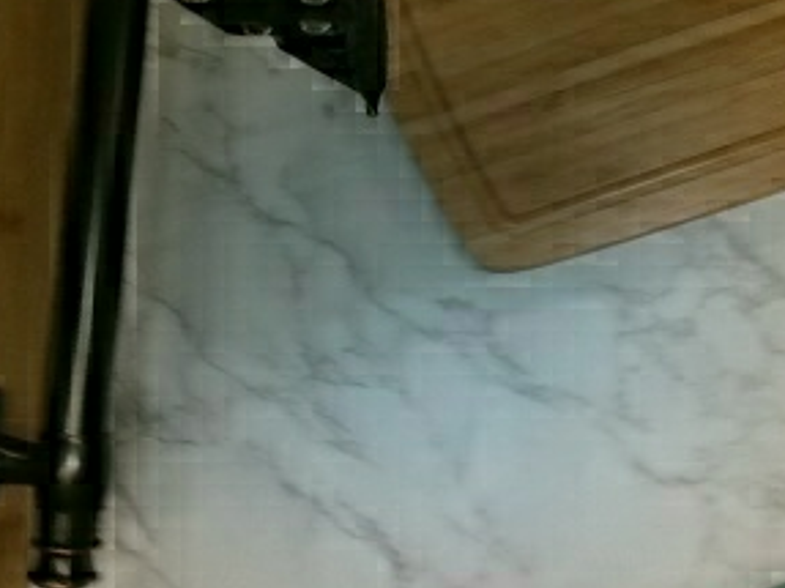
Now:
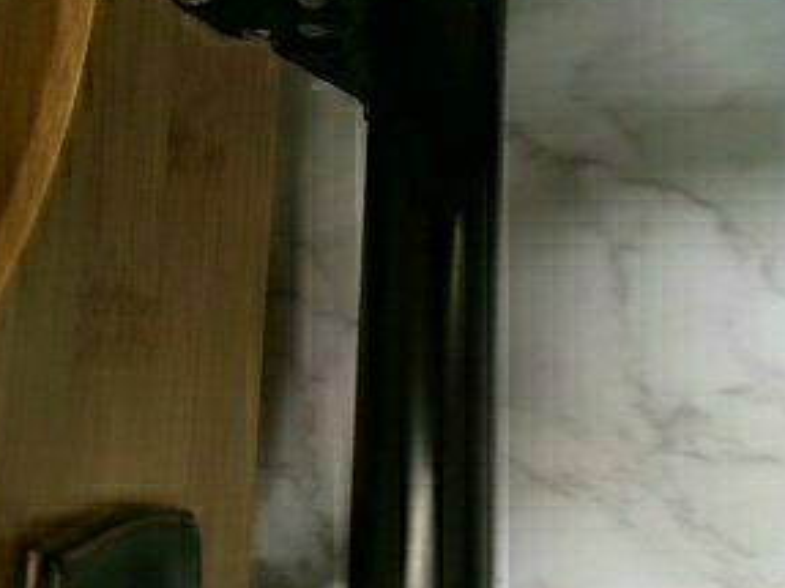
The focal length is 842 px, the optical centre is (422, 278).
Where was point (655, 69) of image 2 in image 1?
[323, 177]
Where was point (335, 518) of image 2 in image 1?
[145, 406]
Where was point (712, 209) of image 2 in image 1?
[344, 255]
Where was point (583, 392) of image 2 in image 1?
[275, 347]
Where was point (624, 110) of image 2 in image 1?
[307, 198]
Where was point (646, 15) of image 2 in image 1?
[322, 146]
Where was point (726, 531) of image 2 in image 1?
[337, 419]
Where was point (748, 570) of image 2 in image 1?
[345, 438]
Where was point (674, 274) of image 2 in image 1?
[324, 289]
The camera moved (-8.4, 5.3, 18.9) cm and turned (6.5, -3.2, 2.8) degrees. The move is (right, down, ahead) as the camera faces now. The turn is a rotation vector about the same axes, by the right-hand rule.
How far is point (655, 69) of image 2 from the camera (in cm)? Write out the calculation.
Same point in image 1: (323, 177)
Lens distortion: small
Without the rotation = (323, 177) rotated by (-6.5, 3.2, -2.8) degrees = (369, 277)
Disparity in x = 369 - 655 = -286 px
Pixels from centre = 369 - 422 = -53 px
Depth = (focal length * move right - pixels from centre * move ahead) / disparity = (842 * (-8.4) - (-53) * 18.9) / (-286) = (-7072.8 - (-1001.7)) / (-286) = -6071.1 / (-286) = 21.2 cm
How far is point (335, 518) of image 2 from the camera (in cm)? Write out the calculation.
Same point in image 1: (145, 406)
Lens distortion: small
Without the rotation = (145, 406) rotated by (-6.5, 3.2, -2.8) degrees = (199, 515)
Disparity in x = 199 - 335 = -136 px
Pixels from centre = 199 - 422 = -223 px
Depth = (focal length * move right - pixels from centre * move ahead) / disparity = (842 * (-8.4) - (-223) * 18.9) / (-136) = (-7072.8 - (-4214.7)) / (-136) = -2858.1 / (-136) = 21.0 cm
